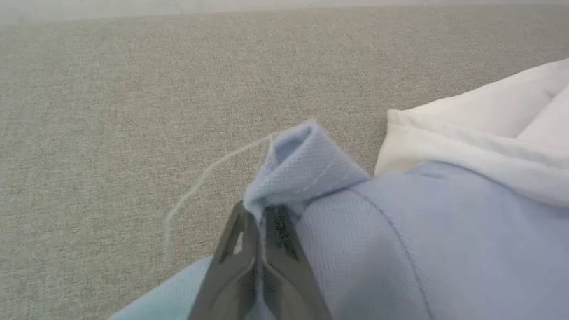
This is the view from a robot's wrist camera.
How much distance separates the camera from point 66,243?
Approximately 162 mm.
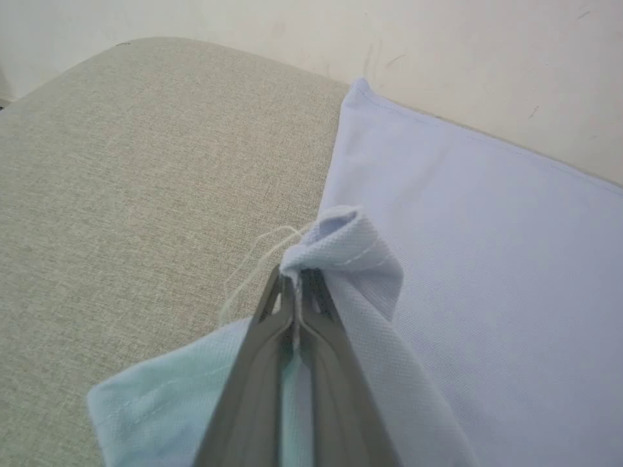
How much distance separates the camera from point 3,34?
Approximately 567 mm.
